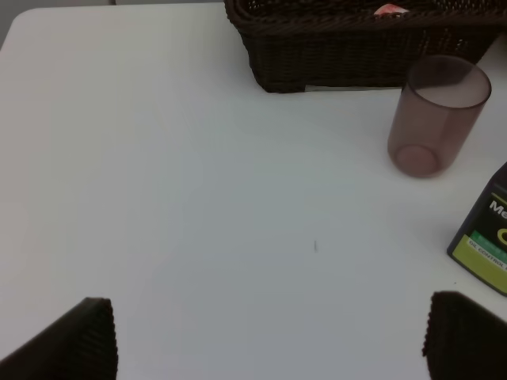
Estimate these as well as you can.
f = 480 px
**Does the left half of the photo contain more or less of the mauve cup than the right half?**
less

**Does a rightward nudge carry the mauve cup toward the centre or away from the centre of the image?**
away from the centre

